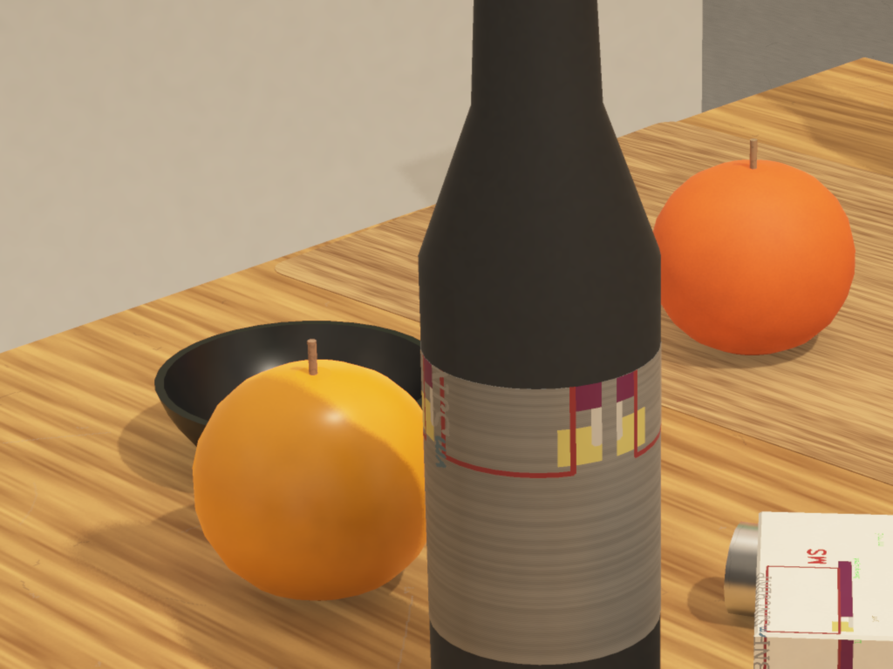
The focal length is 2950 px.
| 3D distance between the spot at pixel (x=562, y=485) and the spot at pixel (x=18, y=329) | 2.525 meters |
| the spot at pixel (x=562, y=485) z distance from camera | 0.717 meters |
| range delta the spot at pixel (x=685, y=330) minus the spot at pixel (x=457, y=579) | 0.270 meters |
| depth reading for the spot at pixel (x=18, y=329) | 3.194 meters |
